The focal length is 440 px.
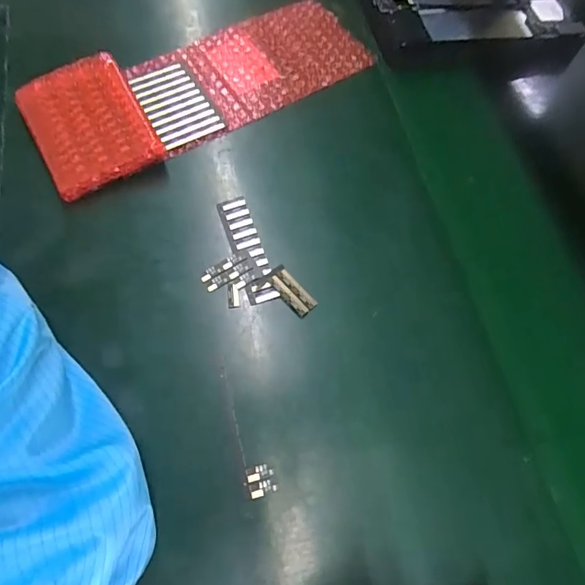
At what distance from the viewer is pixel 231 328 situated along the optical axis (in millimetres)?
333

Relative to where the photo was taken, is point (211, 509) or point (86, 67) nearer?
point (211, 509)

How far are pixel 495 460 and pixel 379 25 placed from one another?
44.5 cm

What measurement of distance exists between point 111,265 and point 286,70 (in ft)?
0.86

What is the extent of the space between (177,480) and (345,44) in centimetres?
45.2

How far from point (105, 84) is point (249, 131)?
0.436ft

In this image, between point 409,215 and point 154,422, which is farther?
point 409,215

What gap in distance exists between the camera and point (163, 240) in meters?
0.36

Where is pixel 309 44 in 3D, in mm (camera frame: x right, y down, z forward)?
(19, -265, 466)

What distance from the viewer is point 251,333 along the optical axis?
1.092 ft

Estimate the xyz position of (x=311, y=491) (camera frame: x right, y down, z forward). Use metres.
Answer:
(0.013, 0.135, 0.297)

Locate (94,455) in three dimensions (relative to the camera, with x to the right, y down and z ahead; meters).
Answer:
(-0.113, 0.093, 0.248)

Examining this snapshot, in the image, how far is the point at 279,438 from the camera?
304 mm

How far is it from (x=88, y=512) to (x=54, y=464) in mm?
33

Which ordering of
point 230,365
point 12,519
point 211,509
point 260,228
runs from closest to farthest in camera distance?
point 12,519
point 211,509
point 230,365
point 260,228

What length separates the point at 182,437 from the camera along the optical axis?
0.30m

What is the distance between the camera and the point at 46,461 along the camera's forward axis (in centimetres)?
23.6

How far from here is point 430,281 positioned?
14.08 inches

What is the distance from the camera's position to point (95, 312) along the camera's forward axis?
0.33 m

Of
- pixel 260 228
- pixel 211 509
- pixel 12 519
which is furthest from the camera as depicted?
pixel 260 228

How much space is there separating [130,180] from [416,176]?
0.854ft

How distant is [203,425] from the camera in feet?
1.00
